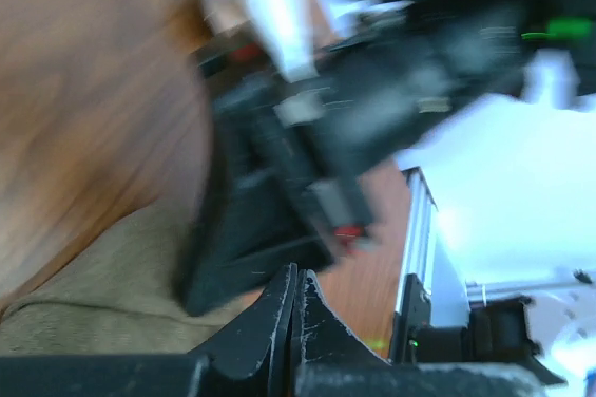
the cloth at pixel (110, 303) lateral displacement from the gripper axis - 8.6 cm to the left
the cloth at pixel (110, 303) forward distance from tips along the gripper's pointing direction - 1.1 cm
